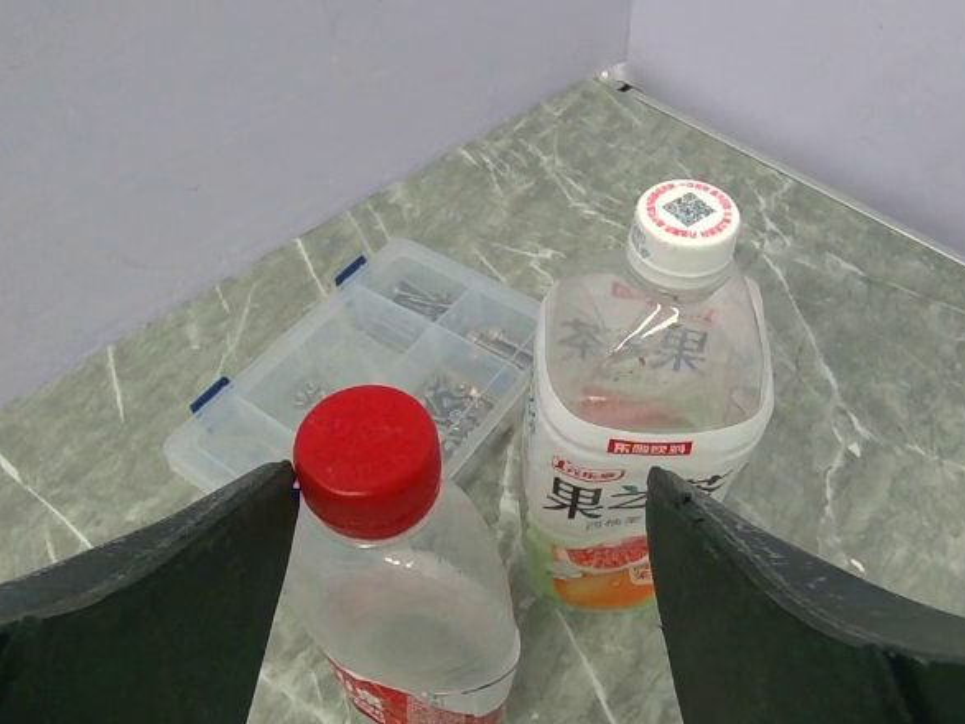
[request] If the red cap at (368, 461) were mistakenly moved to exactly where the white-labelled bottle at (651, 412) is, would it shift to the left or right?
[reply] Right
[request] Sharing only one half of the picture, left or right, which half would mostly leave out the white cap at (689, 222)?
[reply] Left
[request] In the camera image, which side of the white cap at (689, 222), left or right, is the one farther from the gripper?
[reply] Right
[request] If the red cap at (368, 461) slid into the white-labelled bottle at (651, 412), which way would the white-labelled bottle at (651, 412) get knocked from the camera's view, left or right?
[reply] Right
